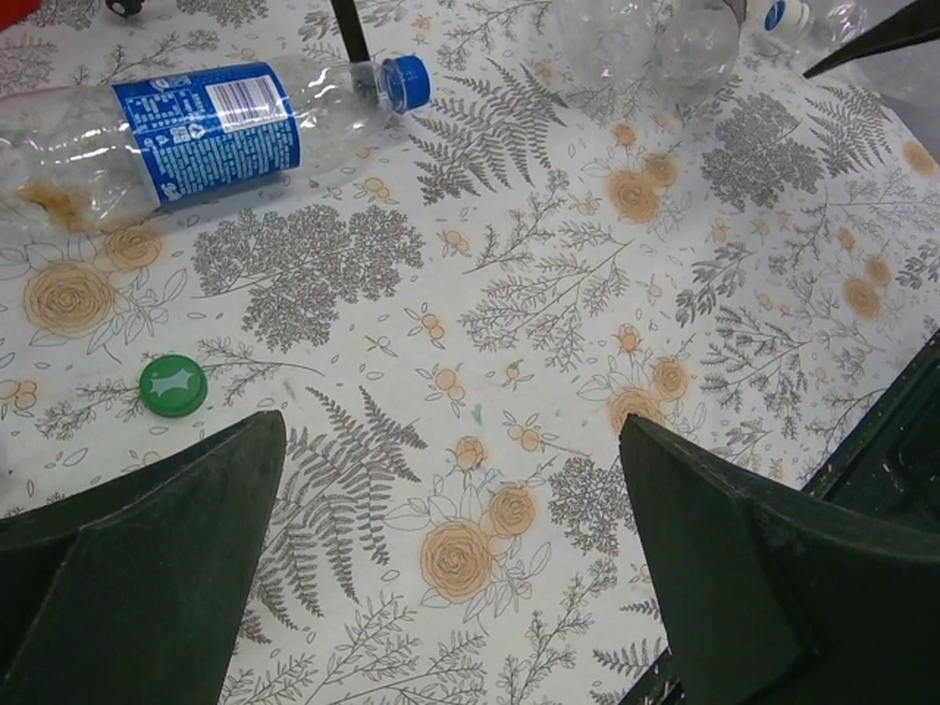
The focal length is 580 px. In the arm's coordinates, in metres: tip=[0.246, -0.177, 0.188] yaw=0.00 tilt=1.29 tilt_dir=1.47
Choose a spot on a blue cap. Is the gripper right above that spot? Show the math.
Blue cap: at (406, 74)
Where the gripper would land: (353, 511)
Gap right in the image ≈ 0.004 m
Gap up in the image ≈ 0.243 m
Image right, in the arm's axes = (cos(yaw), sin(yaw)) = (cos(0.00), sin(0.00)) = (1.000, 0.000)
Image up, in the arm's axes = (-sin(yaw), cos(yaw)) = (0.000, 1.000)
Move = gap right · image right + gap up · image up = 0.004 · (1.000, 0.000) + 0.243 · (0.000, 1.000) = (0.004, 0.243) m
Goal = tip + move = (0.246, -0.177) + (0.004, 0.243) = (0.250, 0.066) m
Length of the move = √(0.004² + 0.243²) = 0.243 m
Lined up (within 0.02 m)? 0.243 ≥ 0.02, so no
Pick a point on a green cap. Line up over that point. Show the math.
Green cap: at (174, 385)
Where the gripper would land: (353, 511)
Gap right in the image ≈ -0.093 m
Gap up in the image ≈ 0.052 m
Image right, in the arm's axes = (cos(yaw), sin(yaw)) = (cos(0.00), sin(0.00)) = (1.000, 0.000)
Image up, in the arm's axes = (-sin(yaw), cos(yaw)) = (0.000, 1.000)
Move = gap right · image right + gap up · image up = -0.093 · (1.000, 0.000) + 0.052 · (0.000, 1.000) = (-0.093, 0.052) m
Goal = tip + move = (0.246, -0.177) + (-0.093, 0.052) = (0.153, -0.125) m
Length of the move = √((-0.093)² + 0.052²) = 0.107 m
Lined up to begin with (within 0.02 m)? 0.107 ≥ 0.02, so no
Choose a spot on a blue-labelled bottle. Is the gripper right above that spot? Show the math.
Blue-labelled bottle: at (93, 154)
Where the gripper would land: (353, 511)
Gap right in the image ≈ -0.141 m
Gap up in the image ≈ 0.150 m
Image right, in the arm's axes = (cos(yaw), sin(yaw)) = (cos(0.00), sin(0.00)) = (1.000, 0.000)
Image up, in the arm's axes = (-sin(yaw), cos(yaw)) = (0.000, 1.000)
Move = gap right · image right + gap up · image up = -0.141 · (1.000, 0.000) + 0.150 · (0.000, 1.000) = (-0.141, 0.150) m
Goal = tip + move = (0.246, -0.177) + (-0.141, 0.150) = (0.105, -0.027) m
Length of the move = √((-0.141)² + 0.150²) = 0.206 m
Lined up (within 0.02 m)? 0.206 ≥ 0.02, so no
